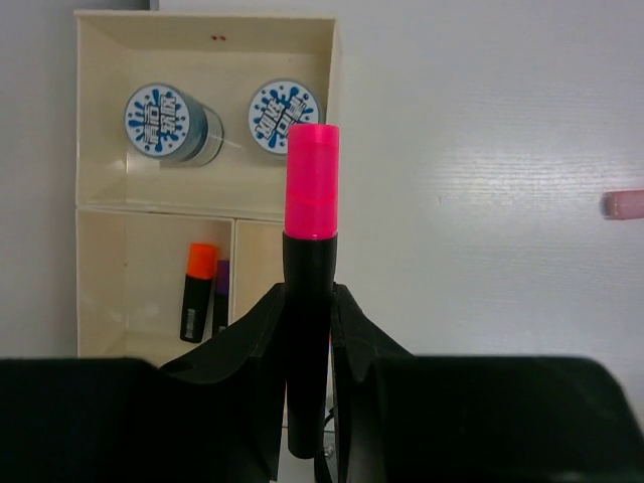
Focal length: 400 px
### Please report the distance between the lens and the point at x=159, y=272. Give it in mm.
421 millimeters

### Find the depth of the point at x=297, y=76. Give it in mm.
385 millimeters

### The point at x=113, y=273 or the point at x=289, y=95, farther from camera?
the point at x=113, y=273

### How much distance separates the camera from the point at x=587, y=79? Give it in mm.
359 millimeters

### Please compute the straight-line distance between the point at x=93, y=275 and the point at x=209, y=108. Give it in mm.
199 millimeters

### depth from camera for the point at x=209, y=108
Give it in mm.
395 millimeters

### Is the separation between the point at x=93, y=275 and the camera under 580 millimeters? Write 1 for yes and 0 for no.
1

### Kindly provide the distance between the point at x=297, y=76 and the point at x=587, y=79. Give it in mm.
270 millimeters

